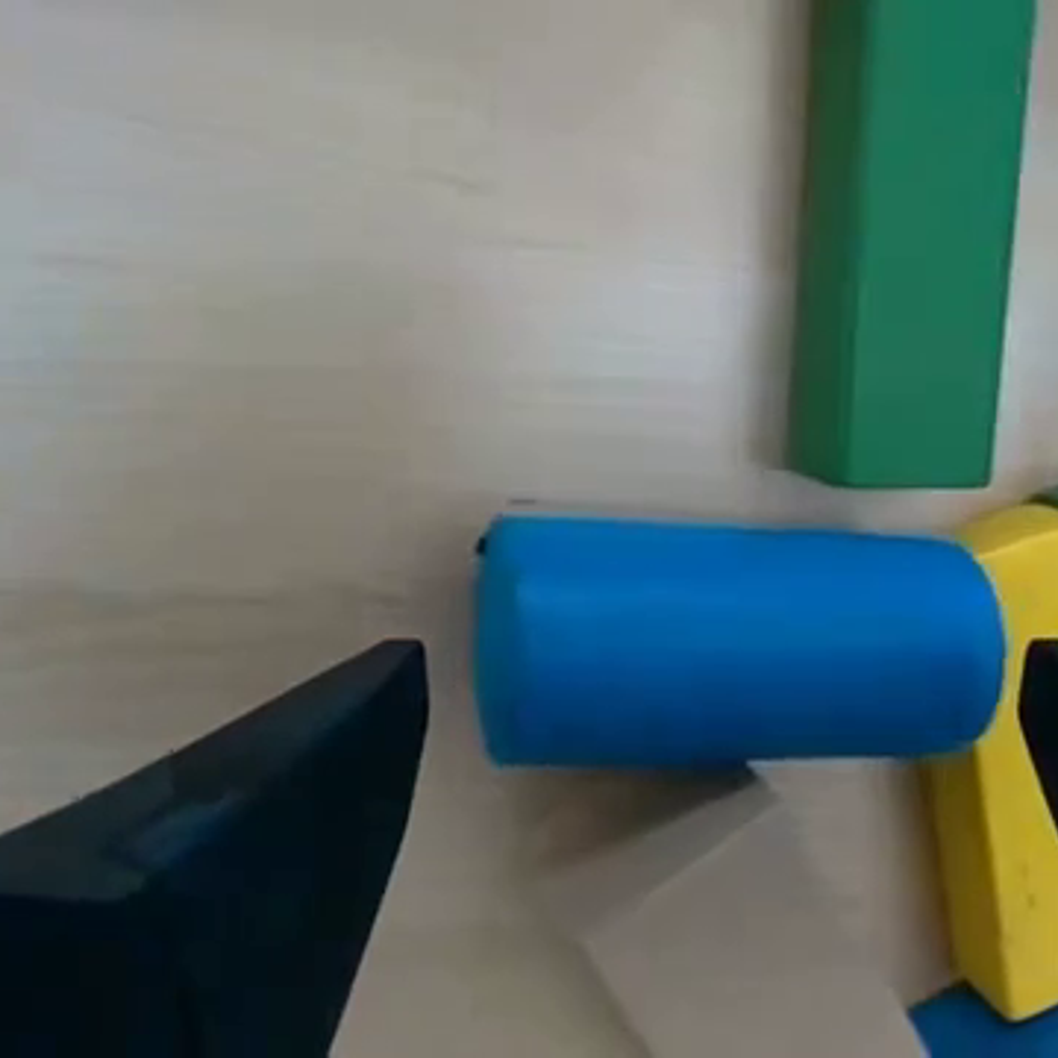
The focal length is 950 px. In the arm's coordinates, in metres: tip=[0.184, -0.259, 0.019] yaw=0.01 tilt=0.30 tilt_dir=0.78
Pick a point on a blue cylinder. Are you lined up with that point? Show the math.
Blue cylinder: at (739, 645)
Going straight down, the gripper lands at: (731, 683)
Gap right in the image ≈ 0.001 m
Gap up in the image ≈ 0.005 m
Image right, in the arm's axes = (cos(yaw), sin(yaw)) = (cos(0.01), sin(0.01)) = (1.000, 0.010)
Image up, in the arm's axes = (-sin(yaw), cos(yaw)) = (-0.010, 1.000)
Move = gap right × image right + gap up × image up = 0.001 × (1.000, 0.010) + 0.005 × (-0.010, 1.000) = (0.001, 0.005) m
New position = tip + move = (0.184, -0.259) + (0.001, 0.005) = (0.185, -0.254) m
Distance to move = √(0.001² + 0.005²) = 0.005 m
Lined up (within 0.02 m)? 0.005 < 0.02, so yes
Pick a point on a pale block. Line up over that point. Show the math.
Pale block: at (689, 909)
Going straight down, the gripper lands at: (731, 683)
Gap right in the image ≈ -0.003 m
Gap up in the image ≈ -0.029 m
Image right, in the arm's axes = (cos(yaw), sin(yaw)) = (cos(0.01), sin(0.01)) = (1.000, 0.010)
Image up, in the arm's axes = (-sin(yaw), cos(yaw)) = (-0.010, 1.000)
Move = gap right × image right + gap up × image up = -0.003 × (1.000, 0.010) + (-0.029) × (-0.010, 1.000) = (-0.003, -0.029) m
New position = tip + move = (0.184, -0.259) + (-0.003, -0.029) = (0.181, -0.288) m
Distance to move = √((-0.003)² + (-0.029)²) = 0.029 m
Lined up before the move (within 0.02 m)? 0.029 ≥ 0.02, so no
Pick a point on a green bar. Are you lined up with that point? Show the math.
Green bar: at (906, 236)
Going straight down, the gripper lands at: (731, 683)
Gap right in the image ≈ 0.028 m
Gap up in the image ≈ 0.053 m
Image right, in the arm's axes = (cos(yaw), sin(yaw)) = (cos(0.01), sin(0.01)) = (1.000, 0.010)
Image up, in the arm's axes = (-sin(yaw), cos(yaw)) = (-0.010, 1.000)
Move = gap right × image right + gap up × image up = 0.028 × (1.000, 0.010) + 0.053 × (-0.010, 1.000) = (0.027, 0.053) m
New position = tip + move = (0.184, -0.259) + (0.027, 0.053) = (0.211, -0.206) m
Distance to move = √(0.027² + 0.053²) = 0.059 m
Lined up (within 0.02 m)? 0.059 ≥ 0.02, so no
